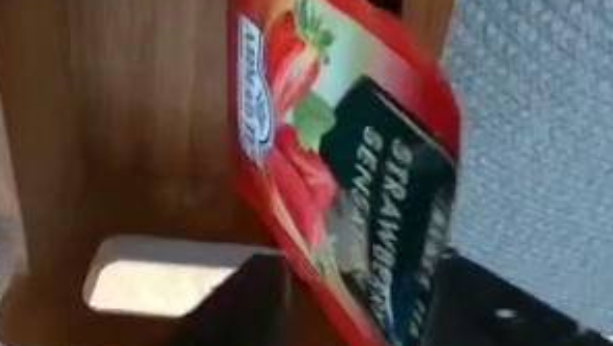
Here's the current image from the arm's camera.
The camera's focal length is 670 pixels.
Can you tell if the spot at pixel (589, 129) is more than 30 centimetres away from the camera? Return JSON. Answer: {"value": false}
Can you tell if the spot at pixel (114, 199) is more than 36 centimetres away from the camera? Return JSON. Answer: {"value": false}
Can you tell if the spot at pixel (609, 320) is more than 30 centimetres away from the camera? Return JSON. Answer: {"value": false}
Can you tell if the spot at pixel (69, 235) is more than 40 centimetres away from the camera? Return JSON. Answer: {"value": false}
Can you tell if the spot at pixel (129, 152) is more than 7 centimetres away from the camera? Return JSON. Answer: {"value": true}
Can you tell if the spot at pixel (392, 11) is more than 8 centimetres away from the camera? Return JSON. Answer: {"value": true}
